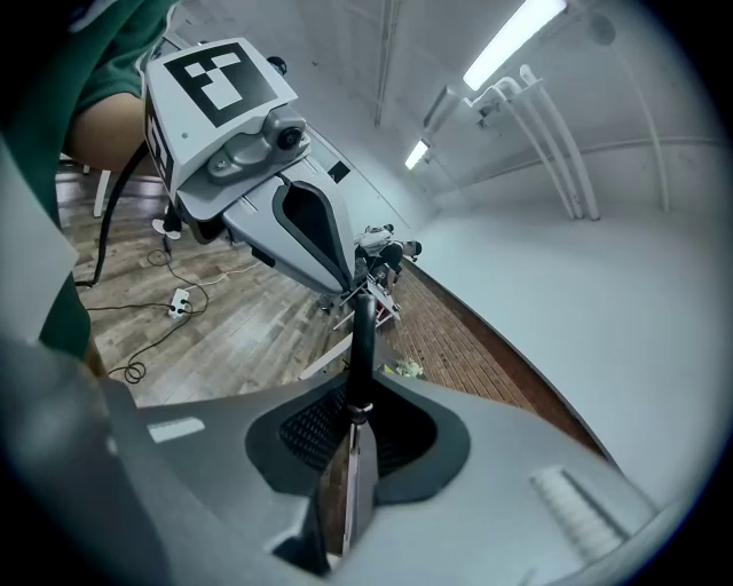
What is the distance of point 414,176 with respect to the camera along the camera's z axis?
4.11 m

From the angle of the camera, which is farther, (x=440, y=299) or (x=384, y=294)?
(x=384, y=294)

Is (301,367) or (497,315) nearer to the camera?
(497,315)

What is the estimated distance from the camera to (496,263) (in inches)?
60.46

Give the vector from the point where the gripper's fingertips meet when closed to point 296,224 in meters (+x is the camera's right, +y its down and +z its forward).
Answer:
(-0.052, -0.108, 0.035)

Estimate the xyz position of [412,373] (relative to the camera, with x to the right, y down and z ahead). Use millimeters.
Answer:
(325, 564, 1056)

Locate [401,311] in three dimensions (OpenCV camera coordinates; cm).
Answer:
(57.2, 35.6, 257.9)

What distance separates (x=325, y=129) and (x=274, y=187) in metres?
5.38

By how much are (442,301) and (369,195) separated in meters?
3.60

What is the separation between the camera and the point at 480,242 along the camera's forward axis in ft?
6.65

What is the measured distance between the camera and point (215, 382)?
2.595 ft

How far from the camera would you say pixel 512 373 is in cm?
87.7

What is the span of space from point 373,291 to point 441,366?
1.18m

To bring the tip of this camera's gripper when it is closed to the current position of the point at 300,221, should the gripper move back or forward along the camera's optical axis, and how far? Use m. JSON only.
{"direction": "forward", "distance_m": 0.034}

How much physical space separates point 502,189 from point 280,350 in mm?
3574

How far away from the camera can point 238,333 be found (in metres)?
1.16

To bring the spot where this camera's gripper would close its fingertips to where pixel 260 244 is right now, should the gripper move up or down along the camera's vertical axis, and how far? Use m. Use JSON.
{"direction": "up", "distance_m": 0.081}

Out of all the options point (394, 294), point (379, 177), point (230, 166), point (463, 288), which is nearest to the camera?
point (230, 166)

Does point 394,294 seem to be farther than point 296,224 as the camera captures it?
Yes

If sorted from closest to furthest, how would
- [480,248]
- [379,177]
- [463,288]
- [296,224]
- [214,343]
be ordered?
[296,224]
[214,343]
[463,288]
[480,248]
[379,177]

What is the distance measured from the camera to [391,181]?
4.17 m

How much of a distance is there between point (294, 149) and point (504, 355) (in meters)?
1.52

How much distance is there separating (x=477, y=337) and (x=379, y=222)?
3.96 metres

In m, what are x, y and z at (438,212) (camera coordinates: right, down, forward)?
(2.109, -2.158, 4.475)

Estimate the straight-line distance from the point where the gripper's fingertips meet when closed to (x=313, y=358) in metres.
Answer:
1.73

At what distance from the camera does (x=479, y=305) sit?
1.38 m

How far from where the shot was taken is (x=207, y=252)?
4.429 feet
